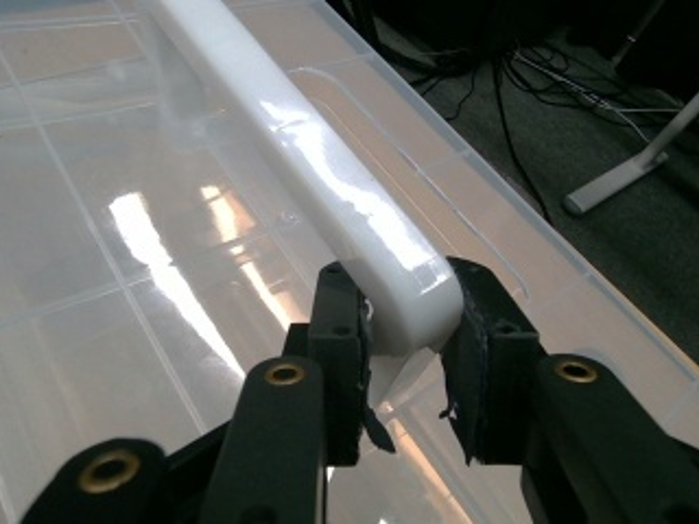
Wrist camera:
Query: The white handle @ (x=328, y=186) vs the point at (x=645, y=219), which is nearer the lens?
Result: The white handle @ (x=328, y=186)
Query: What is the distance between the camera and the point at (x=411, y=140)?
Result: Approximately 17.1 inches
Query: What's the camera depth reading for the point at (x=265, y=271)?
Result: Approximately 13.3 inches
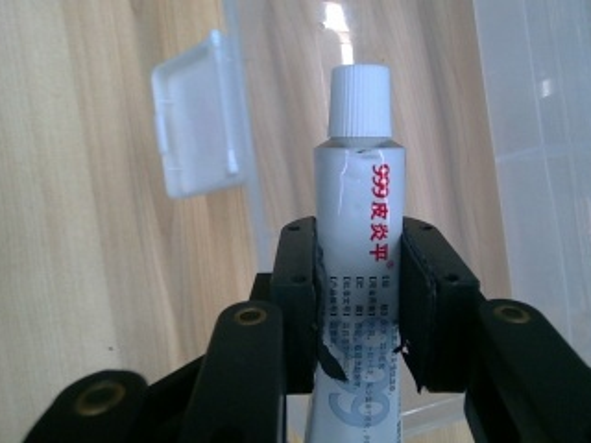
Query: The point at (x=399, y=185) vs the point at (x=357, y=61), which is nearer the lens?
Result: The point at (x=399, y=185)
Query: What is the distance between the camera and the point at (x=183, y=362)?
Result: Approximately 10.2 inches
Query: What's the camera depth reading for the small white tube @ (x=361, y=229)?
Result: Approximately 3.5 inches
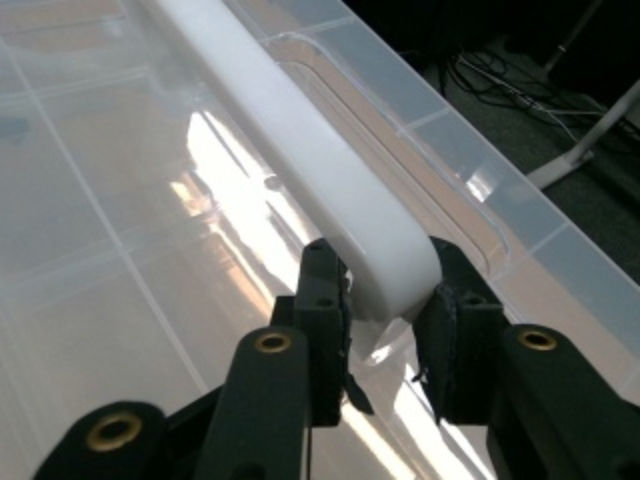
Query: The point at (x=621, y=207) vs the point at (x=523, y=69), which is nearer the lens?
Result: The point at (x=621, y=207)
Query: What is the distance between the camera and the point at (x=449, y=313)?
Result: Approximately 3.0 inches
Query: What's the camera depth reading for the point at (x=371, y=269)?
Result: Approximately 3.4 inches
